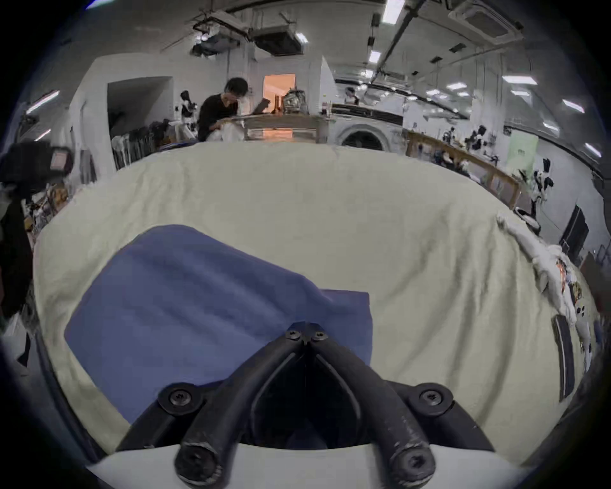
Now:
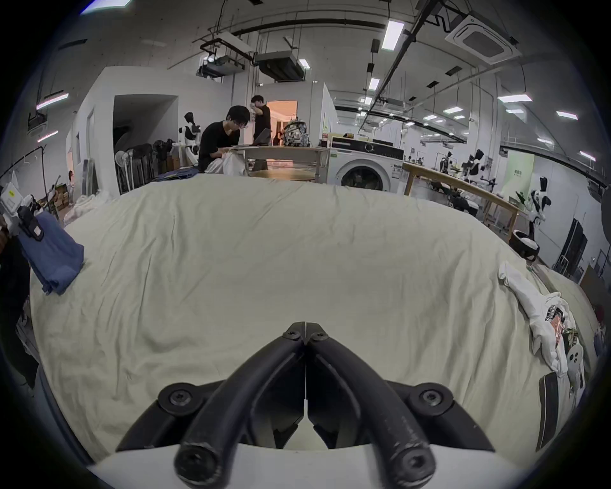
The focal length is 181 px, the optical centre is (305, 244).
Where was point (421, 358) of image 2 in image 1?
[428, 268]
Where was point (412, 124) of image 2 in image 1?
[415, 98]
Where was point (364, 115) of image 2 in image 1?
[364, 88]
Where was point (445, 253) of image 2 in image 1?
[444, 196]
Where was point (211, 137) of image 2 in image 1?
[209, 110]
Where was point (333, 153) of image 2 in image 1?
[333, 119]
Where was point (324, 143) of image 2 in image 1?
[323, 112]
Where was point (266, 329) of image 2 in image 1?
[268, 235]
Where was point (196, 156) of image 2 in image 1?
[193, 132]
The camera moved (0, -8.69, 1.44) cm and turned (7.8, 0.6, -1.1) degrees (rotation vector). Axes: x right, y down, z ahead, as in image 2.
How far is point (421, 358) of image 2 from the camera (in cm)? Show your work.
In image 1: (428, 268)
Lens distortion: too large to triangulate
Depth ≈ 16.8 cm
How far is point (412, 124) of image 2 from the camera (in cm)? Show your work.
In image 1: (415, 98)
Lens distortion: too large to triangulate
Depth ≈ 558.6 cm
